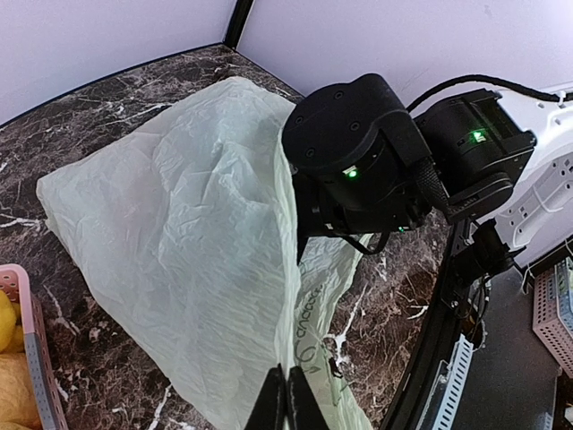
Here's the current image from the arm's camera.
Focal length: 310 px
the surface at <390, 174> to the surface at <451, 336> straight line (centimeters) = 41
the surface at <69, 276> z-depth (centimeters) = 29
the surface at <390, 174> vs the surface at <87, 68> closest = surface at <390, 174>
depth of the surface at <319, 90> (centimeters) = 17
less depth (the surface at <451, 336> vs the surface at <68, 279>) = surface at <68, 279>
